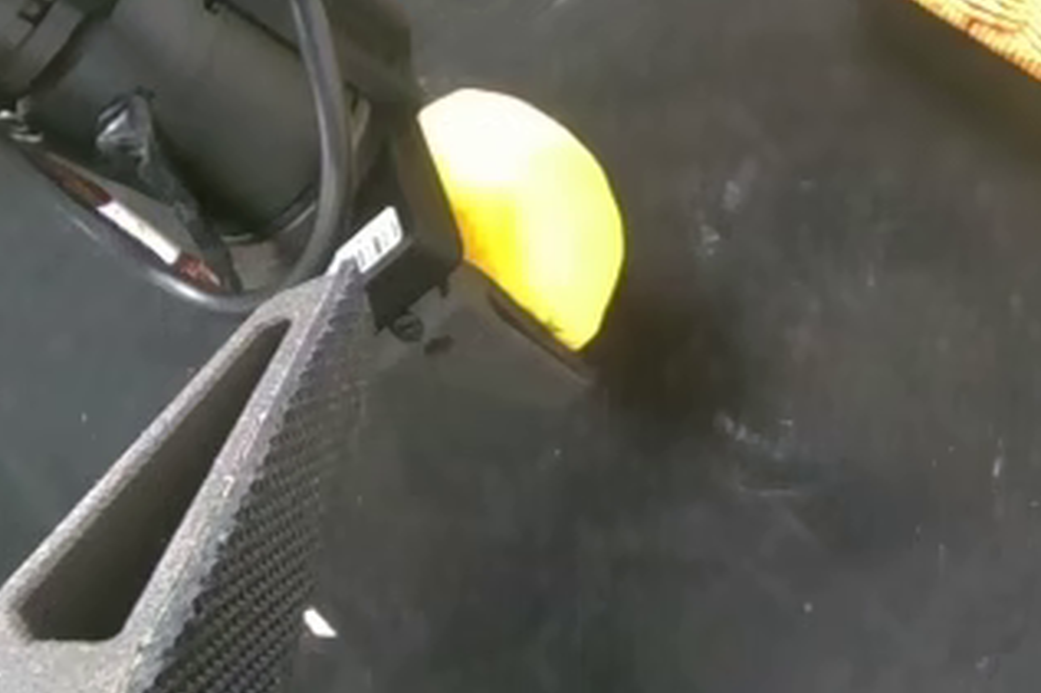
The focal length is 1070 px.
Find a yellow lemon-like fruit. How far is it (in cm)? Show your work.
Location: (536, 215)
Opposite edges: (493, 92), (583, 346)
Size in pixels = sqrt((583 - 493)^2 + (346 - 92)^2) = 269 px
True size ≈ 7.3 cm
Distance = focal length * true size / size in pixels = 1070 * 7.3 / 269 = 29.0 cm
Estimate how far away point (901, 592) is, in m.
0.29
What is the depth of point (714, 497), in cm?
30.4
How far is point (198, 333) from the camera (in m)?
0.35
